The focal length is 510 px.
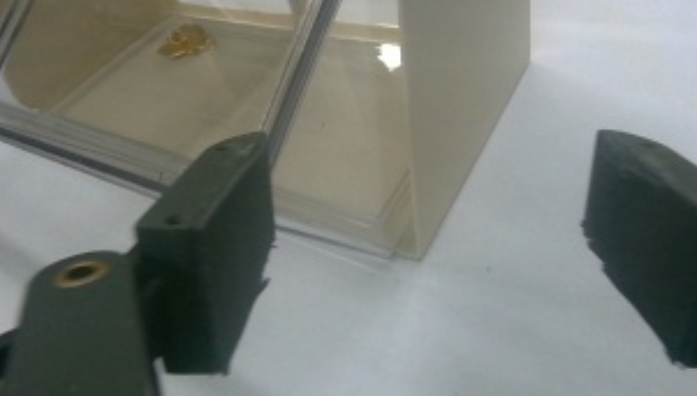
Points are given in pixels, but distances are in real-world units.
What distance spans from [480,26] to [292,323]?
0.131 metres

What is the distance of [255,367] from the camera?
0.178 metres

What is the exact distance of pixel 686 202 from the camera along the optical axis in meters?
0.070

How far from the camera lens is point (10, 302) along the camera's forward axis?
22.8 centimetres

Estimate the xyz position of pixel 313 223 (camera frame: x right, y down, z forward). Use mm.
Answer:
(-14, 10, 213)

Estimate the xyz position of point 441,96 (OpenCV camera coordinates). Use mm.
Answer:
(33, -36, 173)

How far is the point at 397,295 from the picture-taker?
0.183 meters

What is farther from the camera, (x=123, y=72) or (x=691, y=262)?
(x=123, y=72)

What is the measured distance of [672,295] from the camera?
7.5 centimetres

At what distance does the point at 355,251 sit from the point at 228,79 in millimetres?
148

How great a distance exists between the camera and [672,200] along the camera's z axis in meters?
0.073

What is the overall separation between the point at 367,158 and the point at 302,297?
0.070 meters

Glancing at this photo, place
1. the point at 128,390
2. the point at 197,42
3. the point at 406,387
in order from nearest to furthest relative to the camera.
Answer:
the point at 128,390, the point at 406,387, the point at 197,42

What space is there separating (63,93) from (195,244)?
0.302 m

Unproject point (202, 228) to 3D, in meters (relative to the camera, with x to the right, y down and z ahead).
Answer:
(-0.020, 0.004, 0.073)

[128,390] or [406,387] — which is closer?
[128,390]

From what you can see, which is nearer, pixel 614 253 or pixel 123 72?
pixel 614 253

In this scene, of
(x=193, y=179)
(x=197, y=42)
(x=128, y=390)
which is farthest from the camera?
(x=197, y=42)

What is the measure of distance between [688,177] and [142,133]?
0.269 m

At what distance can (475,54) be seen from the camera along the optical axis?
18.8cm

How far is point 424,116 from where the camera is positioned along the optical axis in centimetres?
16.6

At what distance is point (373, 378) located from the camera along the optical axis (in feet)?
0.540

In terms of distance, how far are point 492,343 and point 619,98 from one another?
0.436 feet
